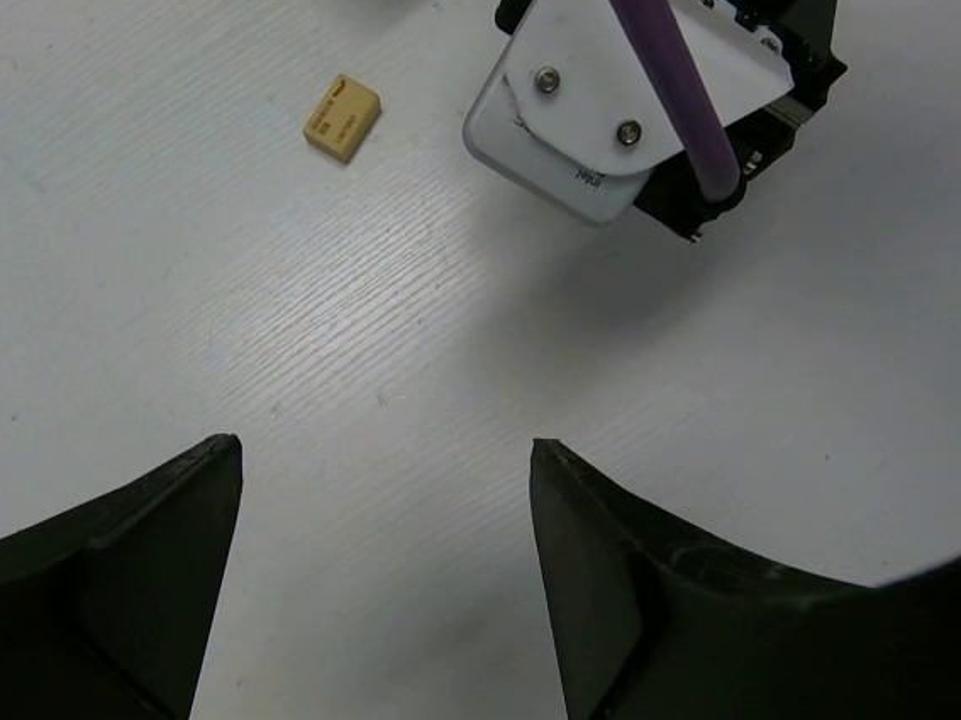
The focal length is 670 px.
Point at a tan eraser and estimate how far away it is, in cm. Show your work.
Pixel: (343, 116)
Opposite edges: (322, 150), (364, 86)
Span in the image = √((364 − 322)² + (150 − 86)²) = 77 px
Actual span ≈ 3.5 cm
Distance = focal length × actual span ÷ span in the image = 670 × 3.5 ÷ 77 = 30.5 cm
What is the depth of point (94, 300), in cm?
31.2
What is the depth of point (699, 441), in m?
0.296
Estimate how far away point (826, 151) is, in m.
0.301
